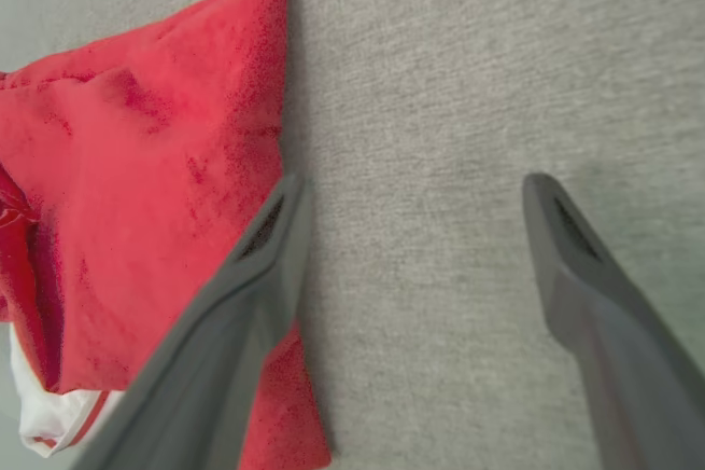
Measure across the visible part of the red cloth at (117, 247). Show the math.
Real size ≈ 14.4 cm
Edge pixels: (116, 35), (118, 388)
Size in pixels = √((118 − 116)² + (388 − 35)²) = 353 px
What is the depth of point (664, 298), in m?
0.10
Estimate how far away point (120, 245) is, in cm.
18.1
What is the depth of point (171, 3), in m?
0.22
